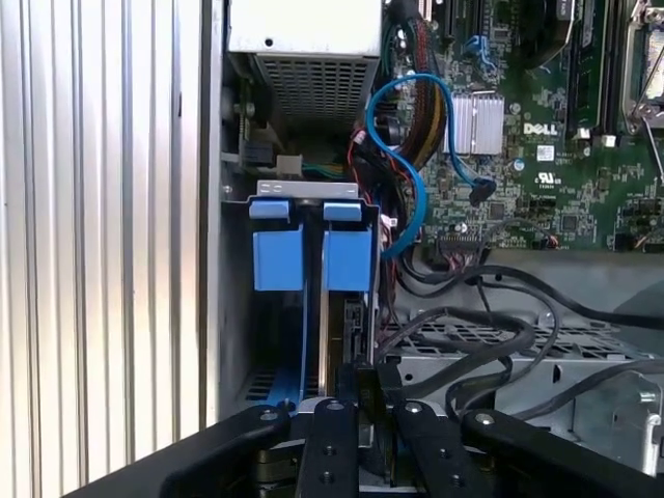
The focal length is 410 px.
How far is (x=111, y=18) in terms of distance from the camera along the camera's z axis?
1.067 feet

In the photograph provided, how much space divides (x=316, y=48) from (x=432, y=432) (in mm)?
146

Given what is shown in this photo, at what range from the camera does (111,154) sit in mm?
332

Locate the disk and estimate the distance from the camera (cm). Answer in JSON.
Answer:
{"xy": [343, 322], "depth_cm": 18.8}

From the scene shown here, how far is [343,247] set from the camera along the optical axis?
18.0 centimetres

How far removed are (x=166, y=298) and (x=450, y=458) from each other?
0.302 meters

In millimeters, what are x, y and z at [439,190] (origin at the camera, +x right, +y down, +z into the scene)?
(81, -48, 312)

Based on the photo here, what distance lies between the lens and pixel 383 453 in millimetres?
119

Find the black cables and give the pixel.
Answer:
(498, 274)

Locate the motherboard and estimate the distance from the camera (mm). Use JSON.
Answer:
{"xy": [540, 156], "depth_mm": 311}

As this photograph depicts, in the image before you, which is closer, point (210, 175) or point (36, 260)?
point (210, 175)

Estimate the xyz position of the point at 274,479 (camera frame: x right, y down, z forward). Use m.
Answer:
(-0.015, 0.058, 0.105)

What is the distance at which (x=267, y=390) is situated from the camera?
0.234 metres

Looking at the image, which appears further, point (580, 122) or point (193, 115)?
point (193, 115)

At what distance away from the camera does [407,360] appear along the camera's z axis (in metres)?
0.241

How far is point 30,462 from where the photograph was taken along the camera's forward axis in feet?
1.148

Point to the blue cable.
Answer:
[419,197]

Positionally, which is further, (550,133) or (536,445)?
(550,133)

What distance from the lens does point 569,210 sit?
0.316m

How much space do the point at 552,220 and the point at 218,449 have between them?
1.000 feet

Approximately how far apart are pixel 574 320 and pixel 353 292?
0.234 metres
